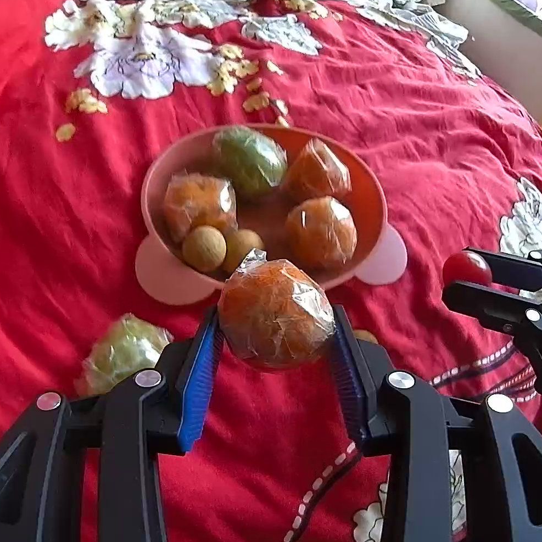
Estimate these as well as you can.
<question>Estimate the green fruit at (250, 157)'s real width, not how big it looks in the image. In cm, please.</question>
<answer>roughly 4 cm</answer>
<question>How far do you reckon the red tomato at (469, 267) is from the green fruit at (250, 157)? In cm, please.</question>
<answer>roughly 14 cm</answer>
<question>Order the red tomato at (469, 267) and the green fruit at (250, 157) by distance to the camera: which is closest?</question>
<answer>the red tomato</answer>
